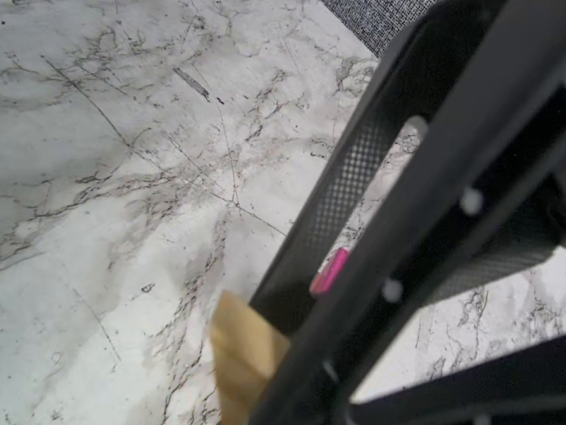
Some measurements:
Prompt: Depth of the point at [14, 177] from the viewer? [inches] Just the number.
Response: 12.3

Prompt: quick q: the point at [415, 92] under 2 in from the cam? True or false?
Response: False.

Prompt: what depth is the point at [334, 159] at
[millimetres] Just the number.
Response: 97

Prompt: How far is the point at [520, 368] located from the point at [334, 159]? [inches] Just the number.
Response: 2.1

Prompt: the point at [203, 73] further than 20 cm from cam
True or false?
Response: True.

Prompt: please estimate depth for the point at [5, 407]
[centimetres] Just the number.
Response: 24.7

